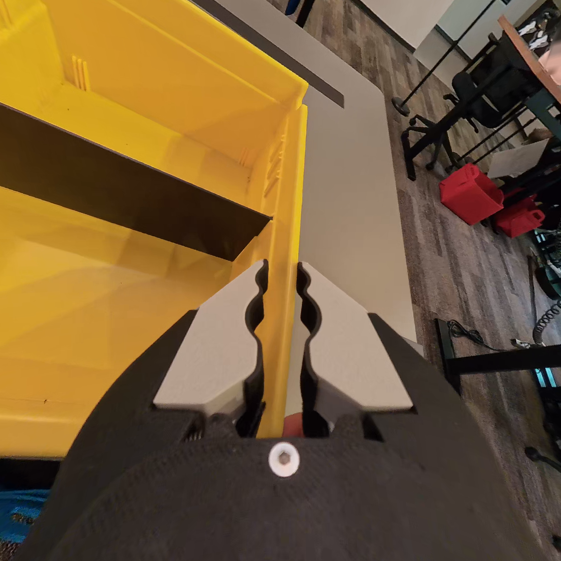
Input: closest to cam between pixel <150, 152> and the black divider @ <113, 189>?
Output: black divider @ <113, 189>
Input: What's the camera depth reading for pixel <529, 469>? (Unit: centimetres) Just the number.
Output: 138.2
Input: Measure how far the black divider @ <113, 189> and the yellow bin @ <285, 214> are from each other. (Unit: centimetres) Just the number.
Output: 11.2
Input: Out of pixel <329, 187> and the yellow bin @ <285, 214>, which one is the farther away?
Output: pixel <329, 187>
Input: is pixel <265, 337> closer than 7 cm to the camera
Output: No.
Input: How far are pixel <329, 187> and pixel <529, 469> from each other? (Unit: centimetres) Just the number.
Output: 208.1
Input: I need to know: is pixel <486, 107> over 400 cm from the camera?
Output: No.
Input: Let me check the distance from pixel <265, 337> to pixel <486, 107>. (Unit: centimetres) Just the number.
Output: 283.3
